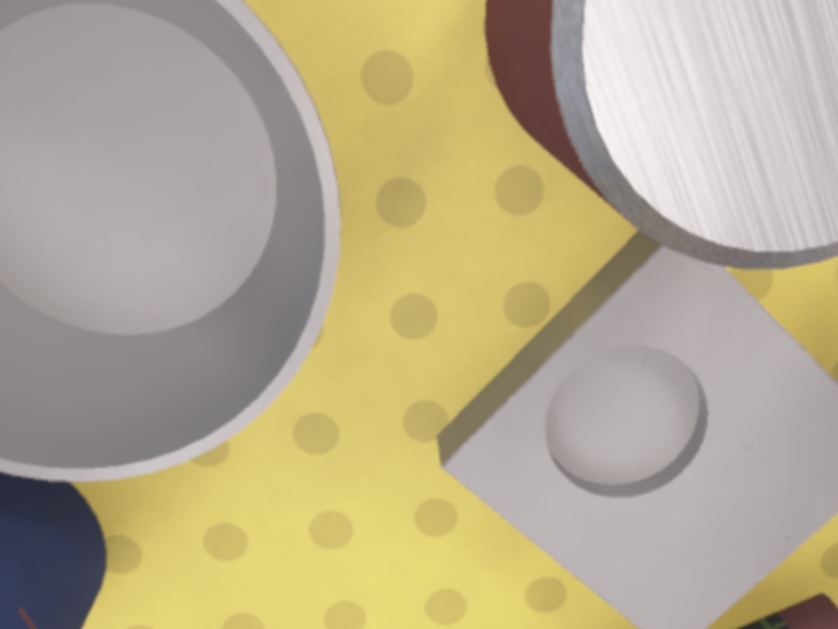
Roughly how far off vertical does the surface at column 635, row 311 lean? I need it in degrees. 90°
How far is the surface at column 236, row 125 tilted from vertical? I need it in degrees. 90°
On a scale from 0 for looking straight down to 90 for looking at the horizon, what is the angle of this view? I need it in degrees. 17°
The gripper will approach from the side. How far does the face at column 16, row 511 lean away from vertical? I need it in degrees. 0°
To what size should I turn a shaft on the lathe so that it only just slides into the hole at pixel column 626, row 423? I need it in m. 0.044 meters
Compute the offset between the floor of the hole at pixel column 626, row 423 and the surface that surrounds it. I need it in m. 0.008 meters
